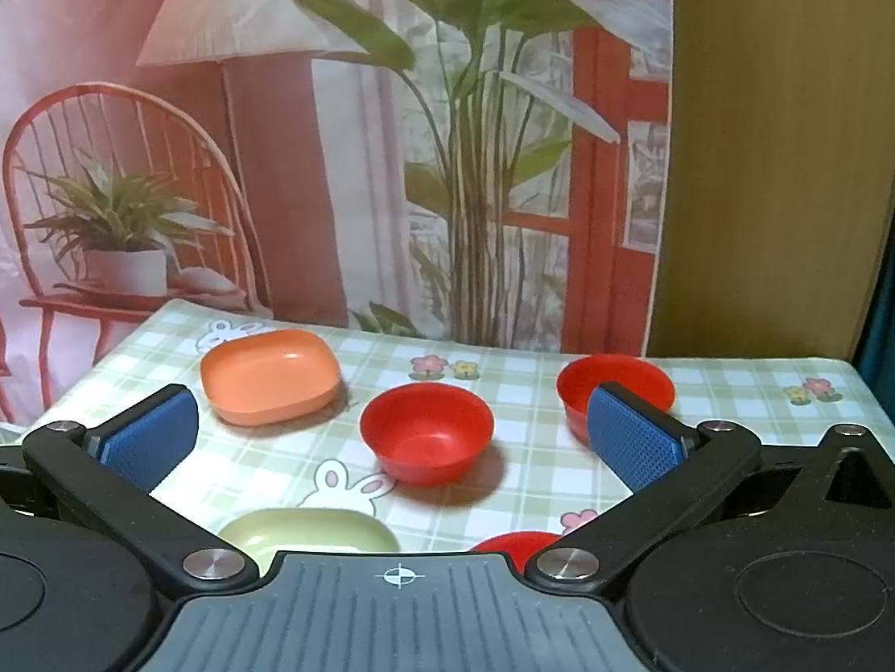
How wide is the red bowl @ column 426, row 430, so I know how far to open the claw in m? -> 0.105 m
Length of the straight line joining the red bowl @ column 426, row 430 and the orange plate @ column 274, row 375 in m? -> 0.194 m
